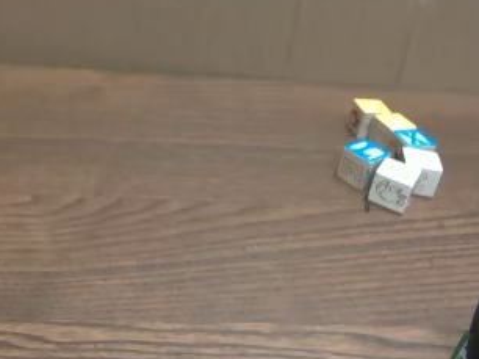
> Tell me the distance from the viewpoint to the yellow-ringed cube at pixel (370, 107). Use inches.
20.0 inches
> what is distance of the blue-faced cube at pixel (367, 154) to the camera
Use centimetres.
42.9 centimetres
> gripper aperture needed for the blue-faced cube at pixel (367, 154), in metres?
0.031 metres
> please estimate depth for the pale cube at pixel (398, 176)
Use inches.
15.9 inches
